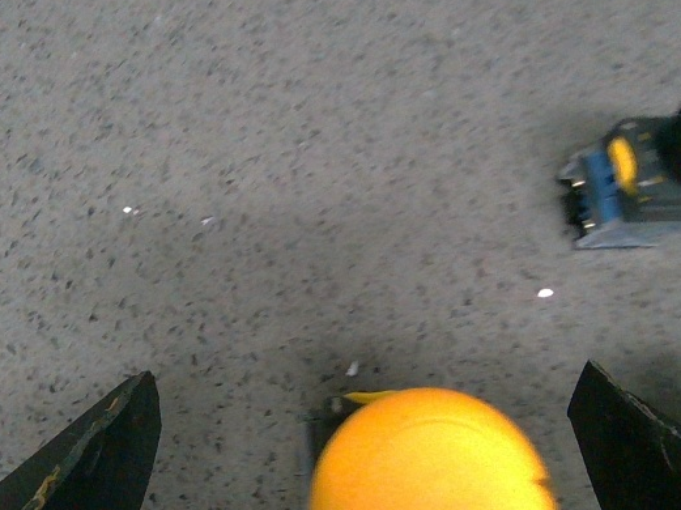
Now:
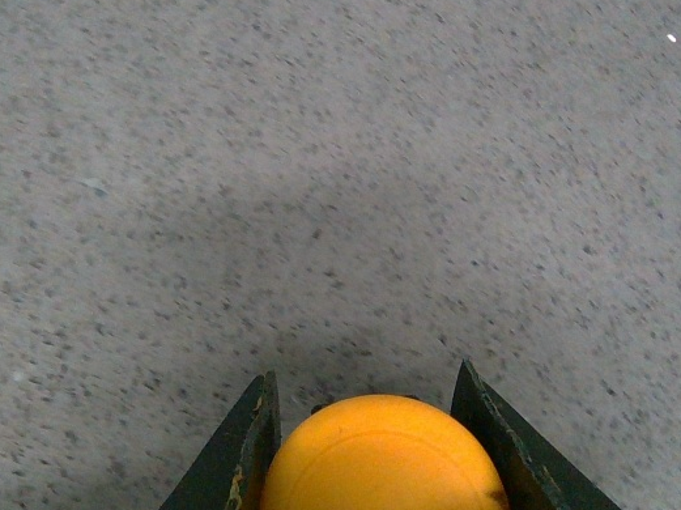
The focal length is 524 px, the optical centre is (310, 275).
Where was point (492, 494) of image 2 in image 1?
on the gripper
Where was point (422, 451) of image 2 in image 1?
moved
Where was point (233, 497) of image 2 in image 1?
on the gripper
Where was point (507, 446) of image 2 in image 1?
on the gripper
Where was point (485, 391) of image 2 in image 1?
on the gripper
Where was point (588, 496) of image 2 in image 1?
on the gripper
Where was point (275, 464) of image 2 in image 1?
on the gripper
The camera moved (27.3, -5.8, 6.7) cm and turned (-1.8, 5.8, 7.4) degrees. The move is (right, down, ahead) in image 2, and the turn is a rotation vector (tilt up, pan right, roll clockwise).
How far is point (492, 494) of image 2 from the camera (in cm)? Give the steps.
In image 1: it moves with the camera, so can't triangulate
Estimated depth ≈ 7.4 cm
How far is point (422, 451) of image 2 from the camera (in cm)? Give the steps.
In image 1: it moved, so can't triangulate
Estimated depth ≈ 7.6 cm
